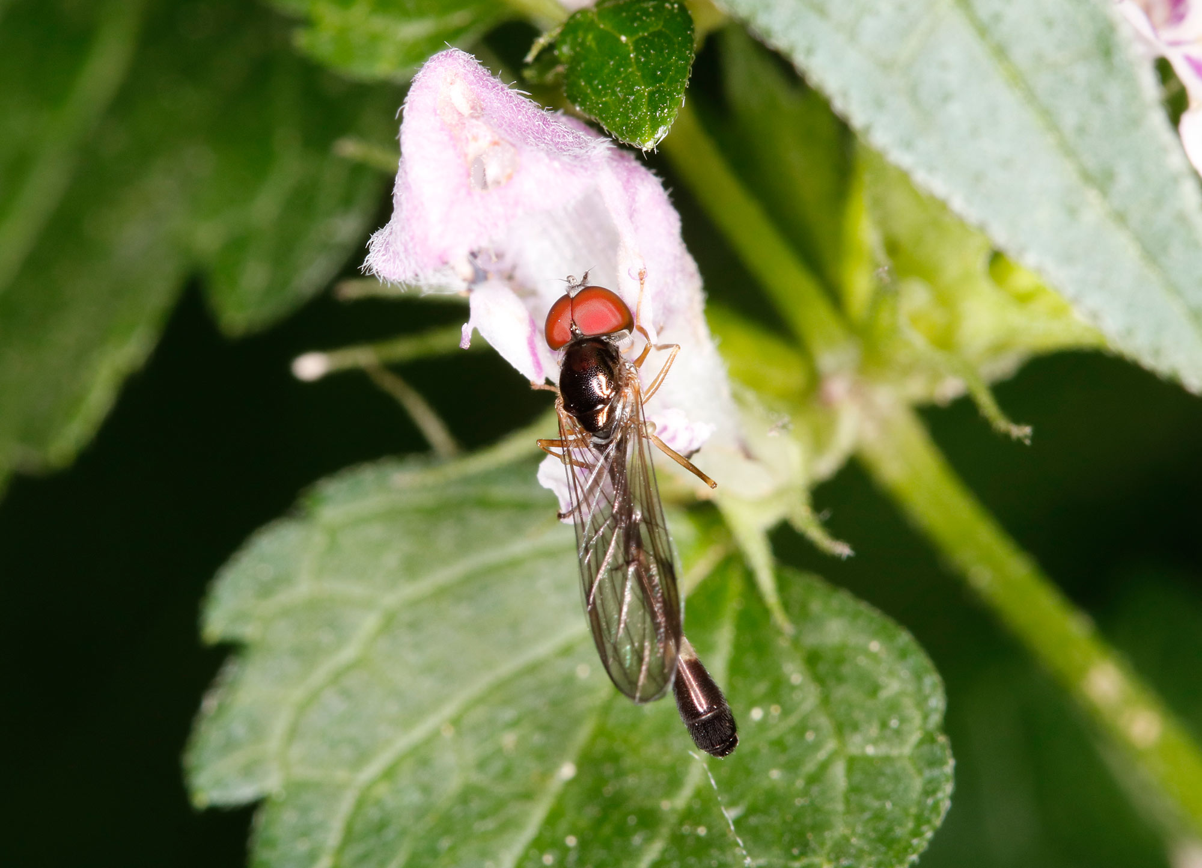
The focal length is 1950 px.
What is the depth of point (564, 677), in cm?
3.6
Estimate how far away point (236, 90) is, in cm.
4.3
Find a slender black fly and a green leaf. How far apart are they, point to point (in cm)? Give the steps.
Slender black fly: at (625, 513), depth ≈ 3.3 cm
Green leaf: at (523, 708), depth ≈ 3.6 cm
Gap across the image ≈ 0.4 cm
Depth gap = 3.6 - 3.3 = 0.3 cm
Straight-line distance = √(gap across the image² + depth gap²) = √(0.4² + 0.3²) = 0.5 cm
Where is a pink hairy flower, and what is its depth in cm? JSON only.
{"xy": [541, 233], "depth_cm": 3.2}
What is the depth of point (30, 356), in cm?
4.5
